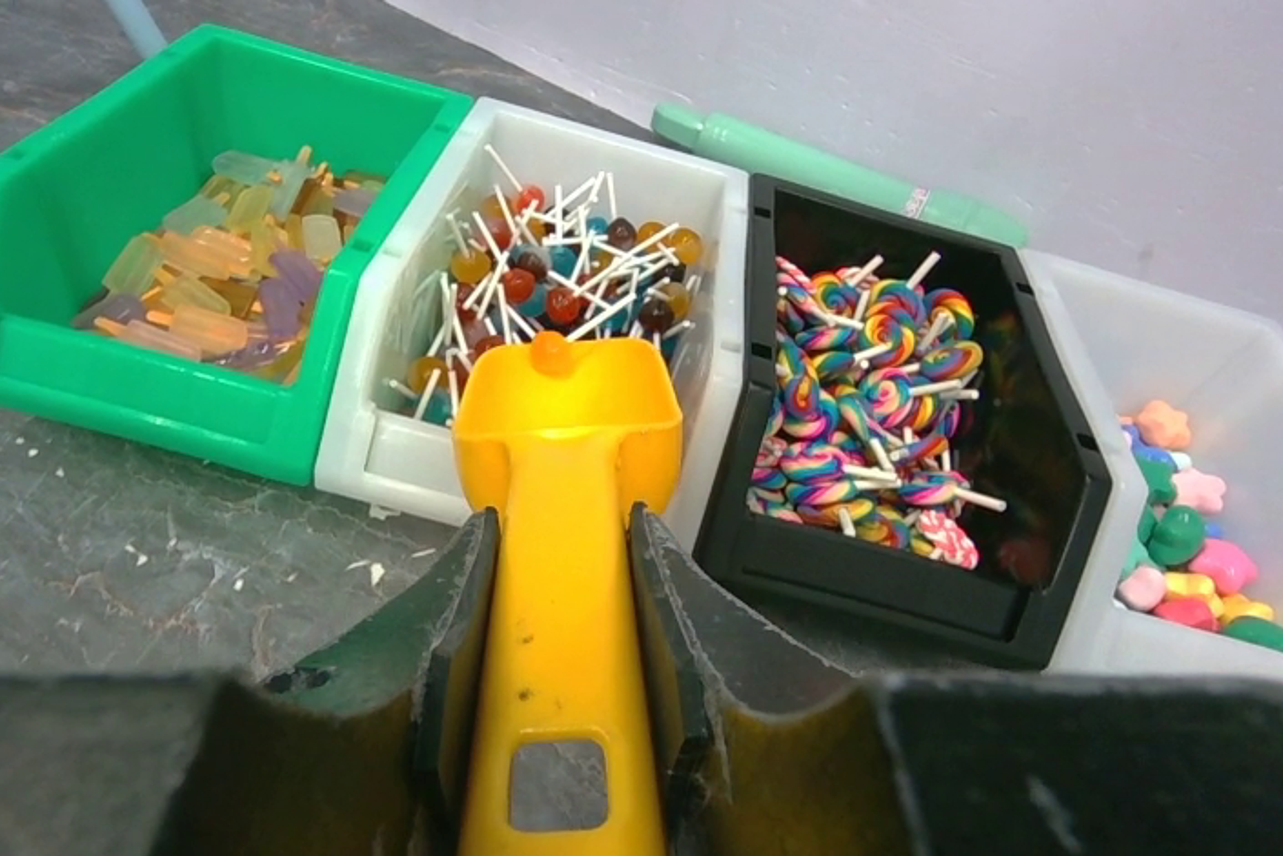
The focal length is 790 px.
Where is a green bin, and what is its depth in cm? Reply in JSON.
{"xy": [82, 186], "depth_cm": 26.7}
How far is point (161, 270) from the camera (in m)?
0.297
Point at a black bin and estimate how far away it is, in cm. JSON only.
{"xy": [994, 609], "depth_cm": 24.9}
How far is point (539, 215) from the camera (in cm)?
32.9
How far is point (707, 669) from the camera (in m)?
0.078
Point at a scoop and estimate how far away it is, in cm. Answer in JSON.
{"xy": [559, 450], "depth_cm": 16.7}
